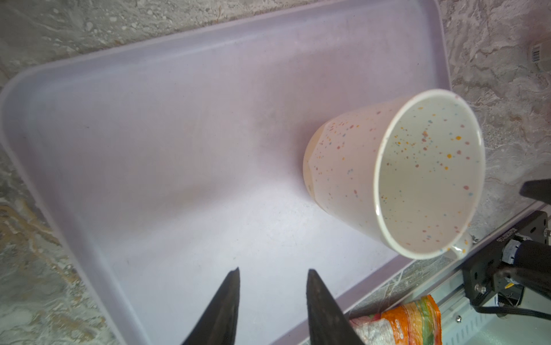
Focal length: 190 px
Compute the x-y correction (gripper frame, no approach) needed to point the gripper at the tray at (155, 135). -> 0.089 meters left, 0.043 meters up
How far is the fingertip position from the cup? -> 0.127 meters
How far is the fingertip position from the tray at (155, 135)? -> 0.126 meters
